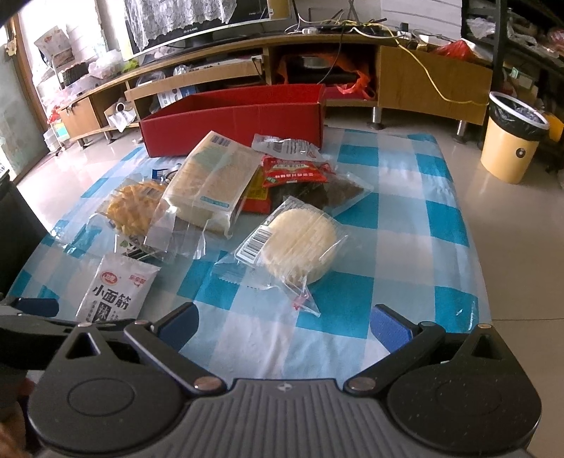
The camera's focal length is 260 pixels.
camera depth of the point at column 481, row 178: 70.6 centimeters.
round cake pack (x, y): column 300, row 243
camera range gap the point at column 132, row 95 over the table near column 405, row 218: 67.5 centimeters.
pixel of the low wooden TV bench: column 317, row 56
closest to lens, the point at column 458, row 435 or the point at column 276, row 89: The point at column 458, row 435.
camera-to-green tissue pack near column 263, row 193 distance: Not in view.
